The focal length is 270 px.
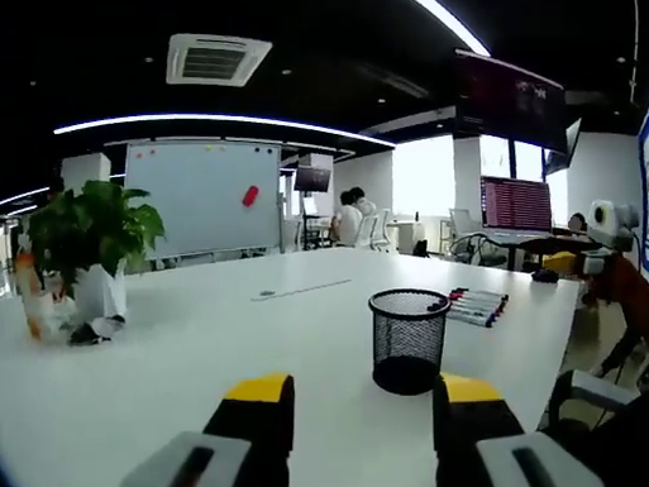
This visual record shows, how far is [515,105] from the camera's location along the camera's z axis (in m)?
0.774

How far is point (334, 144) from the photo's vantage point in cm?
604.6

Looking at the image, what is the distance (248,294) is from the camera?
651 millimetres

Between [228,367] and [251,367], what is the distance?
0.033m

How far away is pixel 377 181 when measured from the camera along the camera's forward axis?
6.224m

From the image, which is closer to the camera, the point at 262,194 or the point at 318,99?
the point at 262,194

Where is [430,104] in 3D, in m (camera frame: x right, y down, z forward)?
(1.785, -2.497, 3.989)

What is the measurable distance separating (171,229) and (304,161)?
5.546 meters

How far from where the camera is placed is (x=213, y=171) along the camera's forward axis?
1.317m

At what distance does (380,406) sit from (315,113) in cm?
496.7

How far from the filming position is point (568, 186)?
9.479 ft

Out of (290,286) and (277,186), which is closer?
(290,286)

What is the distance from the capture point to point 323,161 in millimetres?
6508

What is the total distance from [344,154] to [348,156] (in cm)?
12.4

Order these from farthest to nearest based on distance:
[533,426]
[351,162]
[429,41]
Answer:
[351,162] → [429,41] → [533,426]

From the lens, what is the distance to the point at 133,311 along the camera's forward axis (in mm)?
505

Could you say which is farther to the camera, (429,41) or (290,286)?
(429,41)

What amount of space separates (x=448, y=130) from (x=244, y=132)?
4.193m

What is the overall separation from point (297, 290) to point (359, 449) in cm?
51.2

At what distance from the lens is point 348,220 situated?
352.9 centimetres

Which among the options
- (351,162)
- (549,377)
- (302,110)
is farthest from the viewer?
(351,162)

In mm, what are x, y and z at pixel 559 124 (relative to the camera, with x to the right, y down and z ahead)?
(1022, -571, 756)

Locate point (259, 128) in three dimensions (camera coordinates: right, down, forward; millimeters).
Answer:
(-1359, -2347, 5012)
